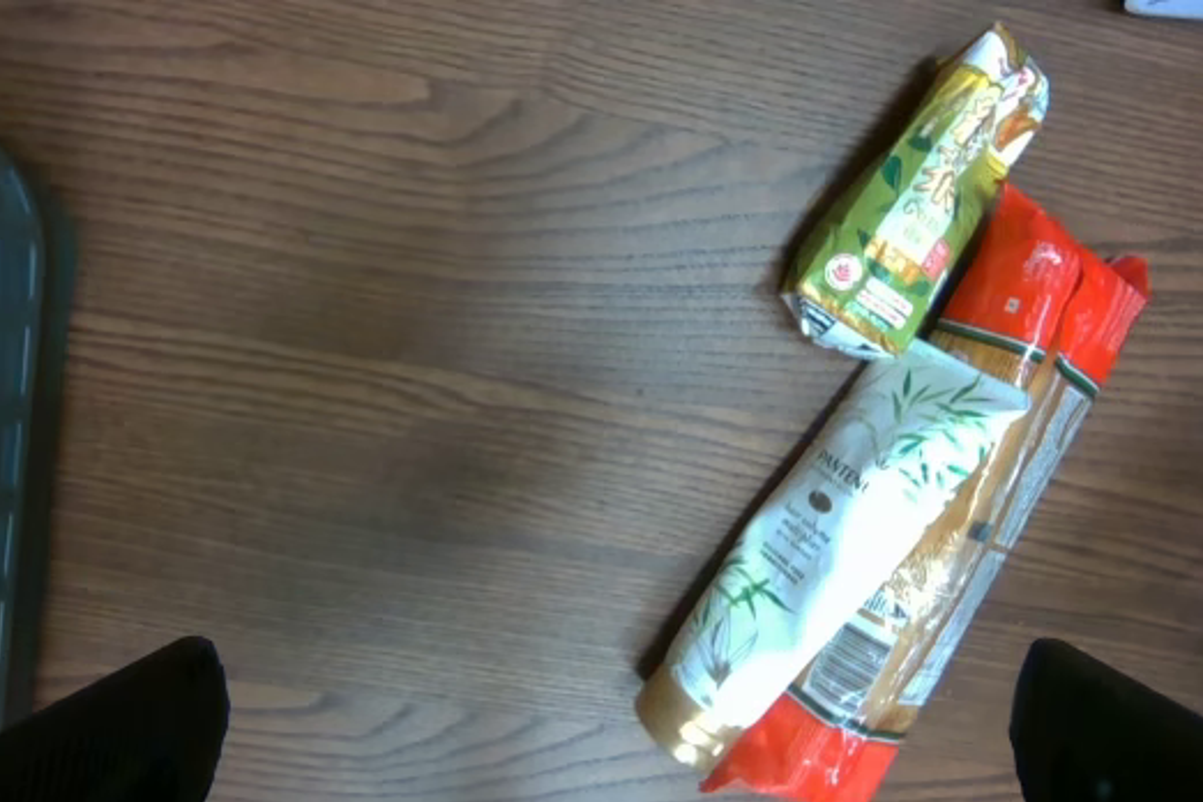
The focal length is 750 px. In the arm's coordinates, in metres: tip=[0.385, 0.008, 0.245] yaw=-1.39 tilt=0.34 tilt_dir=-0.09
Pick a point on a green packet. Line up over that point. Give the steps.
Green packet: at (883, 250)
Spot straight below the gripper: (551, 419)
Gap right in the image ≈ 0.132 m
Gap up in the image ≈ 0.076 m
Image right, in the arm's axes = (cos(yaw), sin(yaw)) = (cos(-1.39), sin(-1.39)) = (0.180, -0.984)
Image up, in the arm's axes = (-sin(yaw), cos(yaw)) = (0.984, 0.180)
Move = gap right * image right + gap up * image up = 0.132 * (0.180, -0.984) + 0.076 * (0.984, 0.180) = (0.099, -0.116) m
New position = tip + move = (0.385, 0.008) + (0.099, -0.116) = (0.484, -0.108) m
Length of the move = sqrt(0.099^2 + (-0.116)^2) = 0.153 m
Lined up before moving (within 0.02 m)? 0.153 >= 0.02, so no
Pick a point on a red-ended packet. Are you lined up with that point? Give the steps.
Red-ended packet: at (1052, 300)
Spot straight below the gripper: (551, 419)
Gap right in the image ≈ 0.203 m
Gap up in the image ≈ 0.056 m
Image right, in the arm's axes = (cos(yaw), sin(yaw)) = (cos(-1.39), sin(-1.39)) = (0.180, -0.984)
Image up, in the arm's axes = (-sin(yaw), cos(yaw)) = (0.984, 0.180)
Move = gap right * image right + gap up * image up = 0.203 * (0.180, -0.984) + 0.056 * (0.984, 0.180) = (0.092, -0.190) m
New position = tip + move = (0.385, 0.008) + (0.092, -0.190) = (0.477, -0.182) m
Length of the move = sqrt(0.092^2 + (-0.190)^2) = 0.211 m
Lined up (within 0.02 m)? 0.211 >= 0.02, so no
